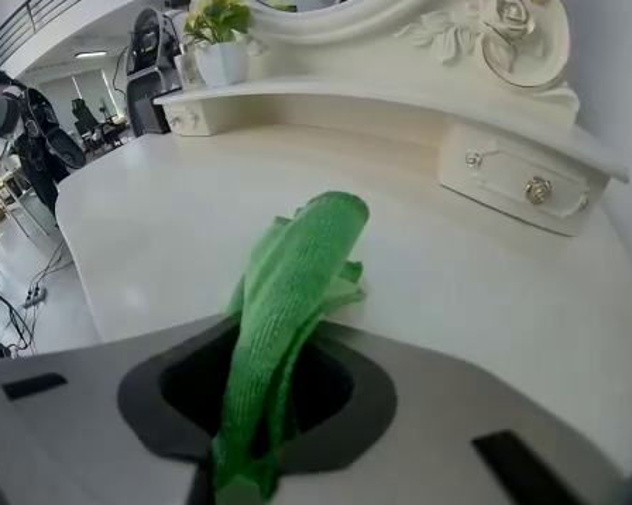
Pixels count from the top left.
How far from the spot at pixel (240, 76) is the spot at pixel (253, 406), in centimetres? 40.3 centimetres
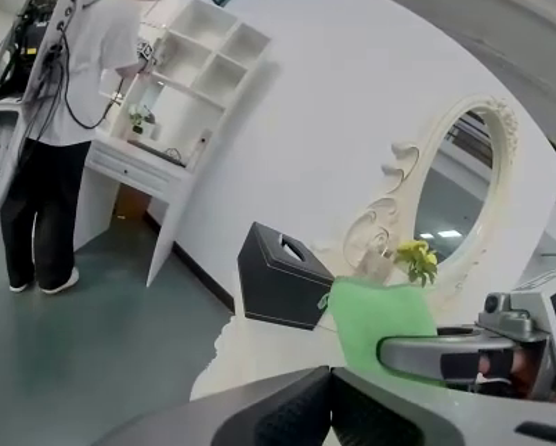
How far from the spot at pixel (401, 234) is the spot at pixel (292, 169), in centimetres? 113.2 centimetres
